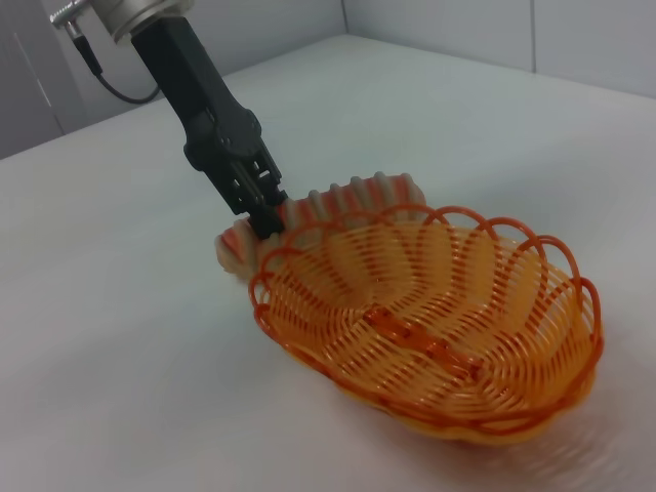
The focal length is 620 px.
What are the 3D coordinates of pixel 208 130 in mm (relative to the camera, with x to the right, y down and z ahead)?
(-77, -71, 380)

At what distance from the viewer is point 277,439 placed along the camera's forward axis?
0.311 metres

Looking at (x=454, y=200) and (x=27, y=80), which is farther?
(x=27, y=80)

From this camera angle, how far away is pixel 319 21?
96.9 centimetres

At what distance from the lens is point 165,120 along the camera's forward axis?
797 mm

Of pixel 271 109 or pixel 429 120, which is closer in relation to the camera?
pixel 429 120

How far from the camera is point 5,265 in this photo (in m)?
0.538

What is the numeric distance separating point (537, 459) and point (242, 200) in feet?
0.766

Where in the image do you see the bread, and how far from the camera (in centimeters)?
[350, 196], 42.2 centimeters

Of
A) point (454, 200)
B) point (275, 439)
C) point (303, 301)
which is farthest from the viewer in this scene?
point (454, 200)

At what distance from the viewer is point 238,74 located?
91.4 centimetres

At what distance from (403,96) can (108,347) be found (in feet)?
1.394

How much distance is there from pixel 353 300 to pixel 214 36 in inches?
26.03

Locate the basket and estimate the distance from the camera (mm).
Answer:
[431,329], 338 mm

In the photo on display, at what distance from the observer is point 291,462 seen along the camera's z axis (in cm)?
29.6

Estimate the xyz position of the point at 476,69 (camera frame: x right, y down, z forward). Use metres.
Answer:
(0.160, -0.202, 0.707)

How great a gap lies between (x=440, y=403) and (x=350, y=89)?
1.714ft

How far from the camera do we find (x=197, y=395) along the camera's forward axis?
0.350 meters

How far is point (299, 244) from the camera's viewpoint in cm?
40.3
